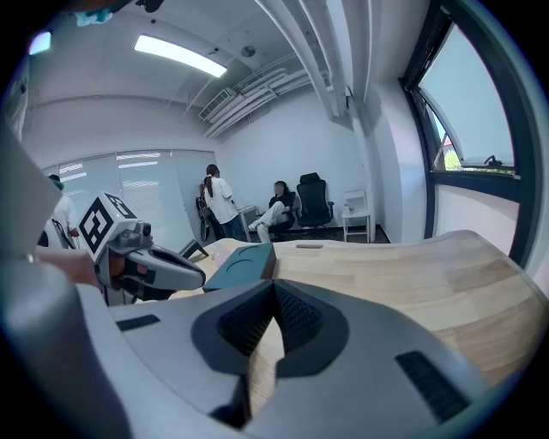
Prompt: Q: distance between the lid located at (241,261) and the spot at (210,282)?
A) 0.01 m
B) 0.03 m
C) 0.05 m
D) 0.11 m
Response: D

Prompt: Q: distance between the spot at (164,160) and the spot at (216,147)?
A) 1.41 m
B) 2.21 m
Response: A

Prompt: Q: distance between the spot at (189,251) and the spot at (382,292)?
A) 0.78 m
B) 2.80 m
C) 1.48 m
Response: A

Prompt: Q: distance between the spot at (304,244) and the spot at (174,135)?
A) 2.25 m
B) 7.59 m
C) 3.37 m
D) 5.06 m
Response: C

